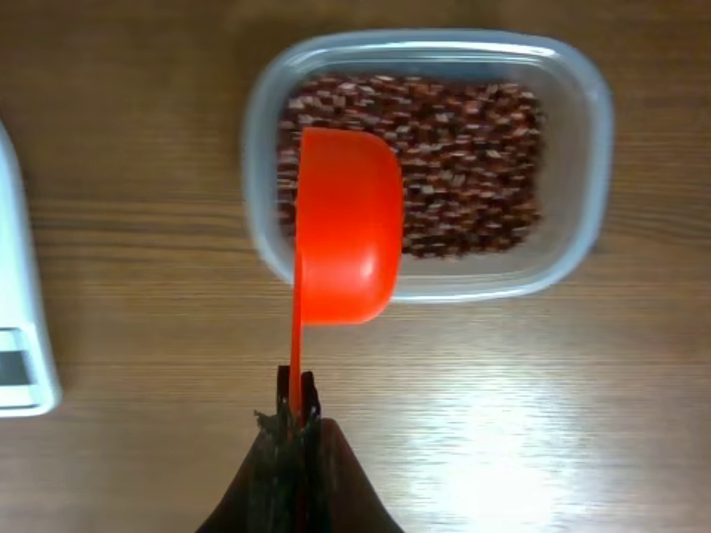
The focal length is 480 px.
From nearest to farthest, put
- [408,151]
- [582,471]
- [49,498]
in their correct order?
[408,151]
[49,498]
[582,471]

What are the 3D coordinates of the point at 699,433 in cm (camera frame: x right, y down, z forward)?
(23.5, 11.5, 35.3)

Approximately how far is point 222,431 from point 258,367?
0.052 m

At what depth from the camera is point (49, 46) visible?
9.95 inches

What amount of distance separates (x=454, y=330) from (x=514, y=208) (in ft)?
0.312

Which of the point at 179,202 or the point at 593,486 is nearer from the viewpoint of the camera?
the point at 179,202

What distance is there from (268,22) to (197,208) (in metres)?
0.113

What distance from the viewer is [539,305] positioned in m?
0.319

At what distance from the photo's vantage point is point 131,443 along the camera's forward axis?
308mm

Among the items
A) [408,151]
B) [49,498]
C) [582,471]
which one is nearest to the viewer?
[408,151]

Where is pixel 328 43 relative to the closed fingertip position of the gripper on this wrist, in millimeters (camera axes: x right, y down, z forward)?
(-2, -129, 108)

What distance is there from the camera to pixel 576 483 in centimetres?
35.2

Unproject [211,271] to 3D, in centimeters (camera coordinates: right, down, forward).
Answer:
(-8.9, 0.3, 28.9)

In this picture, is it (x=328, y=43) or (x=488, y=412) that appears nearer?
(x=328, y=43)

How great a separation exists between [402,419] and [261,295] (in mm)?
127

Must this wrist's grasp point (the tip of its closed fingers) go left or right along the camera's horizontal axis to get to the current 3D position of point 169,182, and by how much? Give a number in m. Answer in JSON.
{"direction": "left", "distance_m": 0.101}

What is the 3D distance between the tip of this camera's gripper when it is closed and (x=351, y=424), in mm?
239

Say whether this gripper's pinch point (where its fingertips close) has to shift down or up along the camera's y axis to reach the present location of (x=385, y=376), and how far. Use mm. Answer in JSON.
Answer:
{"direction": "down", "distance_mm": 37}

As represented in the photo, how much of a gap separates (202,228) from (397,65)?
5.71 inches

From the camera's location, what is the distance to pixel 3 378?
270mm

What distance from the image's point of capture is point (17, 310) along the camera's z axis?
260 millimetres

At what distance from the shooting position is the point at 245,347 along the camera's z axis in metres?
0.302

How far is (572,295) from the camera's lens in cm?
32.0

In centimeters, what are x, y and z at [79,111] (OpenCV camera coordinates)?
(-15.9, -9.0, 26.2)

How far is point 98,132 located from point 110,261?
7.7cm

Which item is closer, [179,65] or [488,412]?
[179,65]

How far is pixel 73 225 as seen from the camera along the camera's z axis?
274 millimetres
